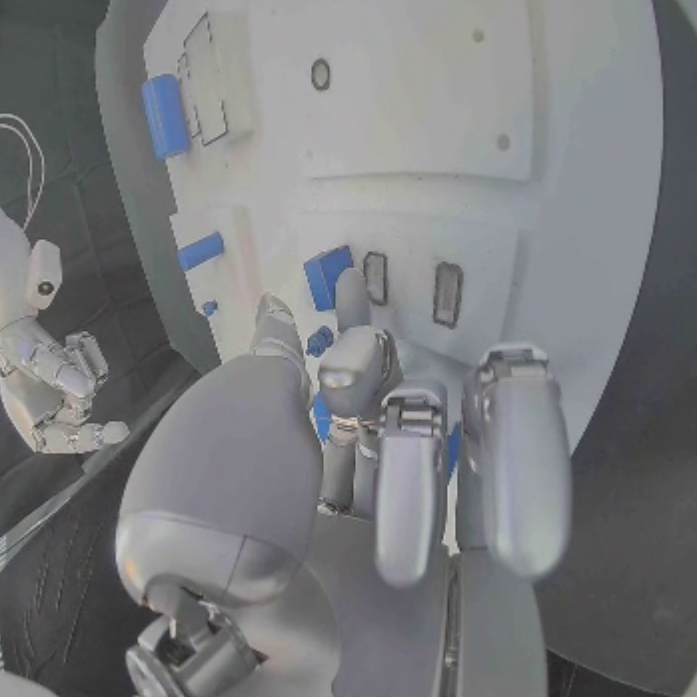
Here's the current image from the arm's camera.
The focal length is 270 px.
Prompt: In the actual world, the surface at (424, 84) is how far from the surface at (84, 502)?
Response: 1365 mm

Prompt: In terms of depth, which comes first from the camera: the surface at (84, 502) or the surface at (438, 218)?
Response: The surface at (438, 218)

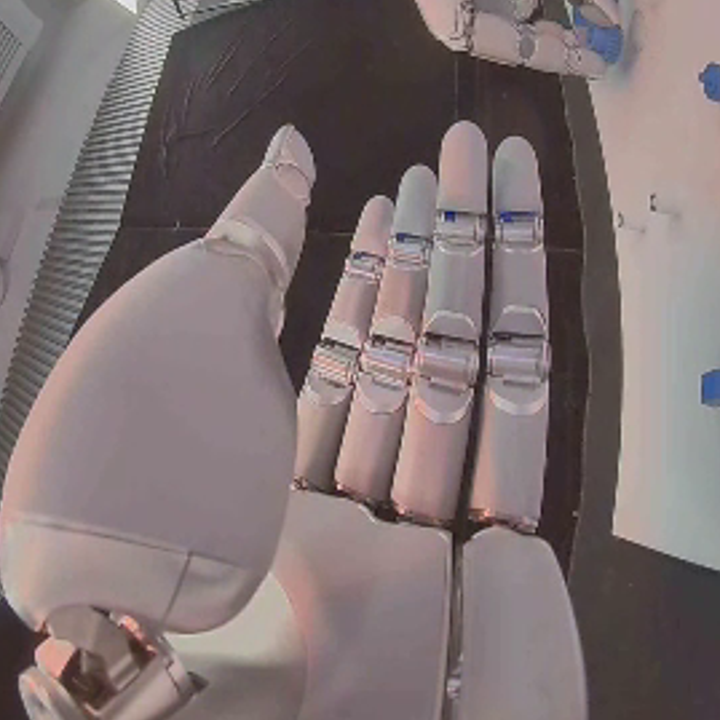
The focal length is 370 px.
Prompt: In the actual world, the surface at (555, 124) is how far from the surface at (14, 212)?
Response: 2154 mm

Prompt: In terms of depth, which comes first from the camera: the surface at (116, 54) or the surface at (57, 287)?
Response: The surface at (57, 287)

